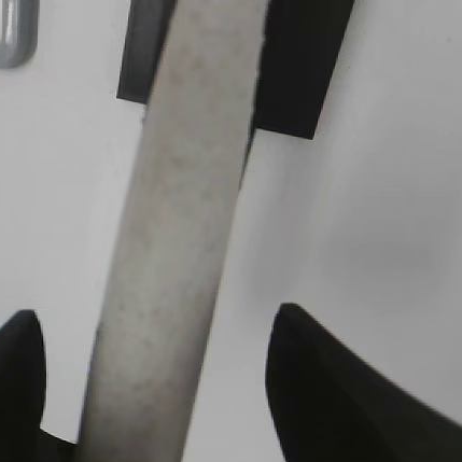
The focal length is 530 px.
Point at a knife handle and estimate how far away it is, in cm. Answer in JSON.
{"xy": [181, 215], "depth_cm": 7.1}
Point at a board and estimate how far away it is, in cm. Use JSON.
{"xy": [14, 49], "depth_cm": 20.1}
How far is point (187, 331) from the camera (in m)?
0.081
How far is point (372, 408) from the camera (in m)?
0.078
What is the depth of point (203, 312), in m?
0.082
